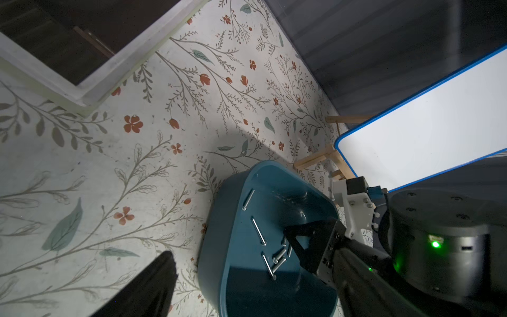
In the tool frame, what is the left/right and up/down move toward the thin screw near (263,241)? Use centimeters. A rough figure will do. 1 right, 13 down
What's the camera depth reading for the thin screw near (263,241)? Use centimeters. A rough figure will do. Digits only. 26
